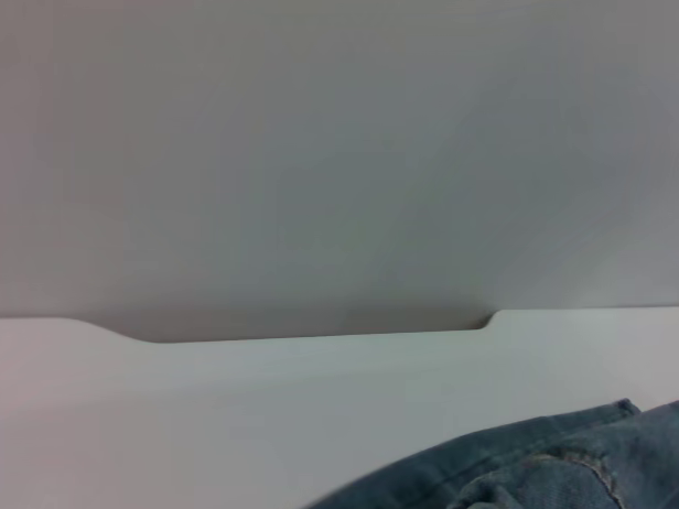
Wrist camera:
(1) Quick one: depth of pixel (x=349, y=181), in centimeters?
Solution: Roughly 43cm.
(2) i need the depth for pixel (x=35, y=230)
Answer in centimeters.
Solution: Roughly 35cm.
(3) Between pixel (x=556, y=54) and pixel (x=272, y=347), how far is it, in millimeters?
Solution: Roughly 268mm.
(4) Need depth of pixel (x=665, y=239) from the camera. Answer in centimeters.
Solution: Roughly 71cm.
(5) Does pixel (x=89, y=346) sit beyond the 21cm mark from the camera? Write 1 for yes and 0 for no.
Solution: 1
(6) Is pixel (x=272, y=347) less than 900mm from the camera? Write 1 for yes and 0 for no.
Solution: 1
